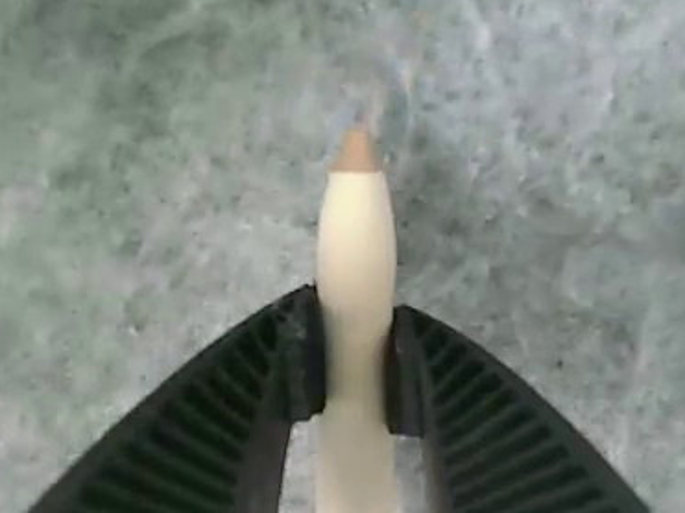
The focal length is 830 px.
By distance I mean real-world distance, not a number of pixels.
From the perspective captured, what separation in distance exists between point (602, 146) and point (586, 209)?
0.011 metres

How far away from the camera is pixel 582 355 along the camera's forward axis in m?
0.141

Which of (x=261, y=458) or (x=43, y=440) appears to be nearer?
(x=261, y=458)

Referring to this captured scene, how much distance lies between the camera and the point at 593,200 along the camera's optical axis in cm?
13.2

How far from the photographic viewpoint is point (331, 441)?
0.130 metres

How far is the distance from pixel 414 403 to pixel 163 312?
0.154ft

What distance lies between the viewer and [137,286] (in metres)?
0.139

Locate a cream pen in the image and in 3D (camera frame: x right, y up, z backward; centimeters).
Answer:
(357, 224), at (0.2, 0.5, -12.1)

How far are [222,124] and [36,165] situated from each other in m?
0.029

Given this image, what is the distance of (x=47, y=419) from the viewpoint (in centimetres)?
14.8

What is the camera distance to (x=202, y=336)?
0.465 feet

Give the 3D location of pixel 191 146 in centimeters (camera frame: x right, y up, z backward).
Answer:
(-2.3, 1.7, -13.1)

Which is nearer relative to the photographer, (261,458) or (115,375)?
(261,458)

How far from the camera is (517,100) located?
126 mm

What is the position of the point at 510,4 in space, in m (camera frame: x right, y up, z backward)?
(0.025, 0.038, -0.122)

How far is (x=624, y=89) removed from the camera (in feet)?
0.412

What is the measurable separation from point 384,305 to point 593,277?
0.123 feet
